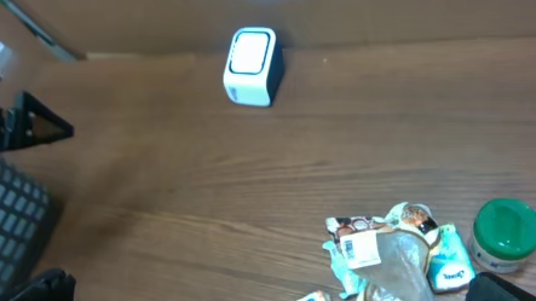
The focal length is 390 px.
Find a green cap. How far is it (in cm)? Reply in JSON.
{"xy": [507, 223], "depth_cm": 43.2}
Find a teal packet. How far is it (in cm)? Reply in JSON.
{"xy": [353, 283], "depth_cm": 51.1}
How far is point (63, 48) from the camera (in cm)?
107.4
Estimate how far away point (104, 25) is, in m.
0.929
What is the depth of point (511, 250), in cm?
41.7
